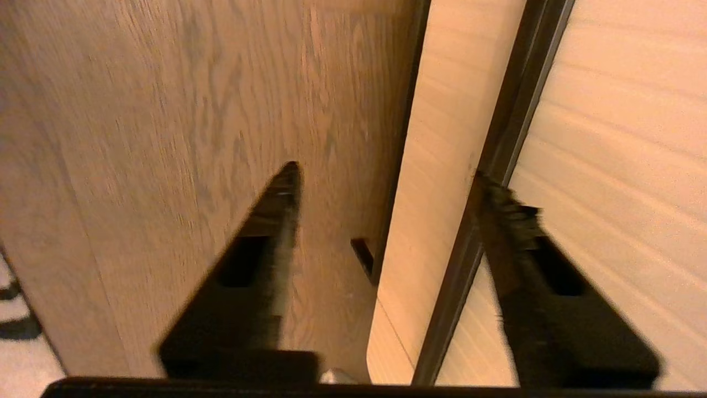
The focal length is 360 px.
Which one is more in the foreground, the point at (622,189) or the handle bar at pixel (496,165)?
Closer: the point at (622,189)
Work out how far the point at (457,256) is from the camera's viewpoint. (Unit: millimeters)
The depth is 288 millimeters.
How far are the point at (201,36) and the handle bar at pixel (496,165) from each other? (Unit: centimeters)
roughly 32.9 centimeters
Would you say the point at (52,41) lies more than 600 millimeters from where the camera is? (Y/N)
N.
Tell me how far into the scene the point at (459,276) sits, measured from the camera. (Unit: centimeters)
It's about 29.1 centimeters away.
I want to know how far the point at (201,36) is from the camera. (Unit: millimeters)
That's 375 millimeters.
